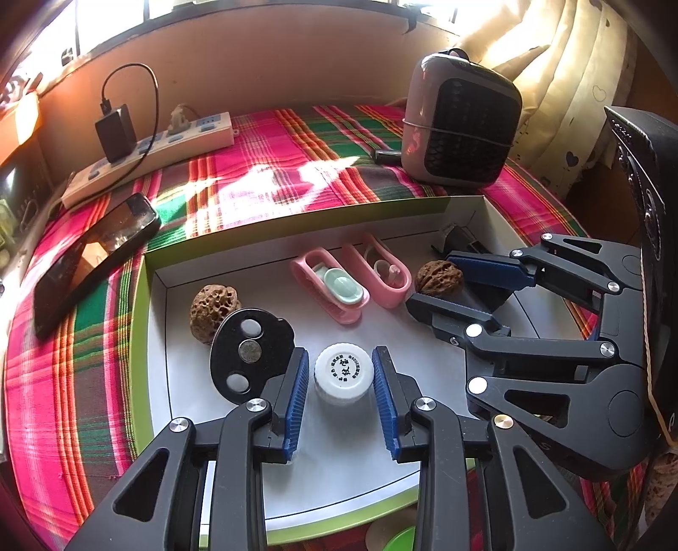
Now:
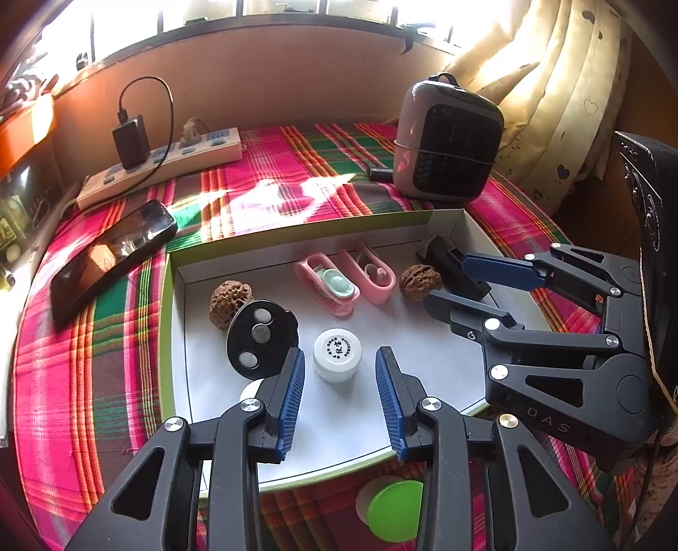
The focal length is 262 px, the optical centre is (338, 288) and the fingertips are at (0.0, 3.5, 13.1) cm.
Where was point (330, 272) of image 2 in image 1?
[333, 272]
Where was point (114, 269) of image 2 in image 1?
[95, 272]
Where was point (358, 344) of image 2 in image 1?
[369, 362]
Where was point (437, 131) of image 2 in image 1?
[450, 108]
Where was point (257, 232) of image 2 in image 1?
[248, 225]
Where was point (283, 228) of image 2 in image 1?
[277, 219]
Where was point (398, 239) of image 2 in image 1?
[410, 229]
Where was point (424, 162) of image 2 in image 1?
[437, 142]
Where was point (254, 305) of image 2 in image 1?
[241, 315]
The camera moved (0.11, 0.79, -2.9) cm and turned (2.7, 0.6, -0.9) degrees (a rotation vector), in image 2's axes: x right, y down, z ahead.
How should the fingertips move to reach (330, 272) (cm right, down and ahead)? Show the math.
Same point in image 1: (333, 272)
Lens distortion: small
With the camera's turn undone = (333, 272) rotated by (-2.7, -0.6, 0.9) degrees = (330, 284)
Disparity in y = 284 - 272 = 12 px
Pixels from centre = 284 - 288 = -4 px
Depth = (focal length × move down - pixels from centre × move ahead) / disparity = (262 × 0.79 - (-4) × (-2.9)) / 12 = (206.98 - 11.6) / 12 = 195.38 / 12 = 16.3 cm
Right of the camera = (x - centre x) × depth / focal length = (330 - 338) × 16.3 / 262 = -0.5 cm
Down from the camera = (y - centre y) × depth / focal length = (272 - 288) × 16.3 / 262 = -1.0 cm
Offset = (right, down, depth) - fingertips = (-0.5, -1.0, 16.3) - (0.0, 3.5, 13.1) = (-0.5, -4.5, 3.2) cm
Between the fingers? no
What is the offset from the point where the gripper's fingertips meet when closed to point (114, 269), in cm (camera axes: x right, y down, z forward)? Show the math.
Same point in image 1: (95, 272)
Lens distortion: too large to triangulate
Depth ≈ 16.3 cm
Right of the camera ≈ -19.3 cm
Down from the camera ≈ -1.6 cm
Offset = (right, down, depth) - fingertips = (-19.3, -1.6, 16.3) - (0.0, 3.5, 13.1) = (-19.3, -5.1, 3.2) cm
Between the fingers? no
